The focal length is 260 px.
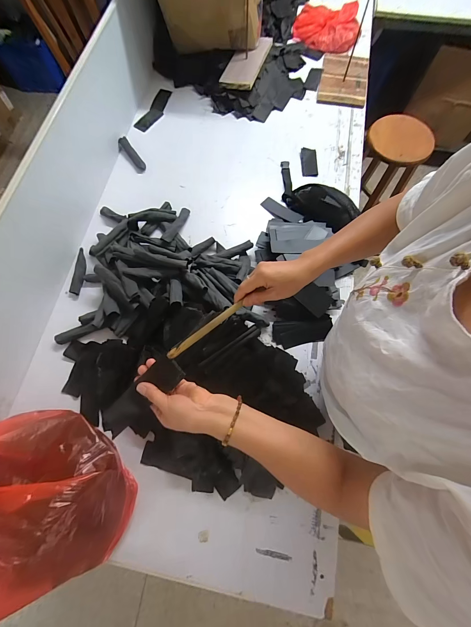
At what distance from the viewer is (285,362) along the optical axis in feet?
1.974

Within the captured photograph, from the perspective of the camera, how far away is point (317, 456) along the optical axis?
0.355 meters

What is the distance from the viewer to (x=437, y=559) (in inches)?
8.04

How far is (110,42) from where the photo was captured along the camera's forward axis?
850 mm

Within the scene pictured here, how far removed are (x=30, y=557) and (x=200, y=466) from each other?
318mm

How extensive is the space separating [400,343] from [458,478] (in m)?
0.115

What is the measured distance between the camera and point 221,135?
0.973 meters

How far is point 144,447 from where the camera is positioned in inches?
26.15

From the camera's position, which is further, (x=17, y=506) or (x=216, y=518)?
(x=216, y=518)

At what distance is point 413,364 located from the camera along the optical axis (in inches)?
9.30

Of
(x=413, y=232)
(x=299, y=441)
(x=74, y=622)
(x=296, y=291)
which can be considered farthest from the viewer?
(x=74, y=622)

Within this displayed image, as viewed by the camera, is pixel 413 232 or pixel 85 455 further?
pixel 85 455

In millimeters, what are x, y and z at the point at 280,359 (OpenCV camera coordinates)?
(105, 106, 598)

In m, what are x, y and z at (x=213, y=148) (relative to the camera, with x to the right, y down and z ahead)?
(-0.079, -0.605, 0.943)

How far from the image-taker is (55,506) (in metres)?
0.465

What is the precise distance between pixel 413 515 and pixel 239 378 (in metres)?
0.364

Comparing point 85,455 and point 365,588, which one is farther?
point 365,588

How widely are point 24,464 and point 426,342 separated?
695 mm

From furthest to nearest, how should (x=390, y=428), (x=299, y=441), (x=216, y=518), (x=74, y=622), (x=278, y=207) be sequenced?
(x=74, y=622), (x=278, y=207), (x=216, y=518), (x=299, y=441), (x=390, y=428)

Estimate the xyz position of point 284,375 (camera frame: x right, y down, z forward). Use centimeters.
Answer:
(11.4, 14.2, 59.4)

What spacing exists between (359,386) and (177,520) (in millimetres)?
585

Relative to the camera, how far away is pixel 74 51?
132.3 centimetres

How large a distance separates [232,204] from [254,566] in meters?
0.997
